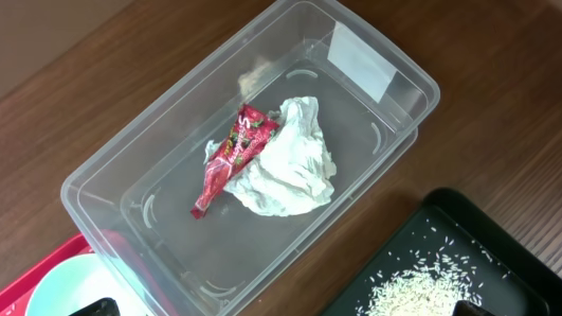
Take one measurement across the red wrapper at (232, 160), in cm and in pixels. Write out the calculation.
Physical size ≈ 13.9 cm
Endpoints: (196, 218), (262, 113)
Apparent size = √((262 - 196)² + (218 - 113)²) = 124 px
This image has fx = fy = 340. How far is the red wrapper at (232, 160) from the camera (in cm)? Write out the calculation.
Distance from the camera = focal length · physical size / apparent size = 340 · 13.9 / 124 = 38.1 cm
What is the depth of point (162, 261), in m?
0.384
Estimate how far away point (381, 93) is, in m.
0.374
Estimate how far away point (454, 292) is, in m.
0.363
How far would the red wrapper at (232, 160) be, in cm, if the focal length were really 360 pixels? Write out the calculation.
Distance from the camera = focal length · physical size / apparent size = 360 · 13.9 / 124 = 40.4 cm
